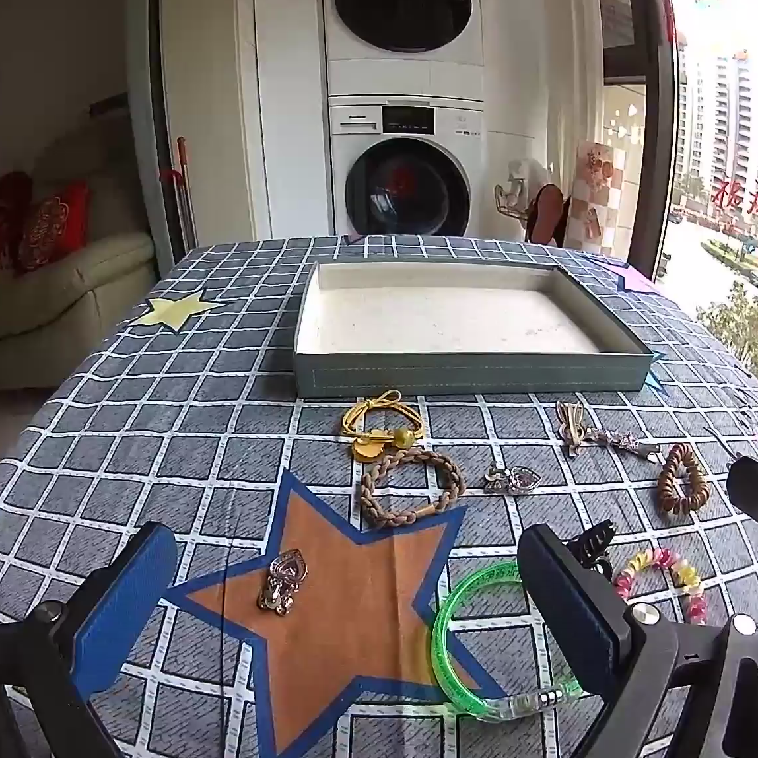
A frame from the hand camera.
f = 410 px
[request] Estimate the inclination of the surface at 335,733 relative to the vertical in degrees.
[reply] 90°.
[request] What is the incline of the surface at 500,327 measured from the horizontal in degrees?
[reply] 1°.
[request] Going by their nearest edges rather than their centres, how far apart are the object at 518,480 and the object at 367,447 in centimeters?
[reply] 4.7 cm.
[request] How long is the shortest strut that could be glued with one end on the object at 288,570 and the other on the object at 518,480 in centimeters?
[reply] 10.8 cm.
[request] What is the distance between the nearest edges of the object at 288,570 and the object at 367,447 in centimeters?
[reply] 7.2 cm.
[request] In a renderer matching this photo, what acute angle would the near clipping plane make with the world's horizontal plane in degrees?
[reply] 55°.
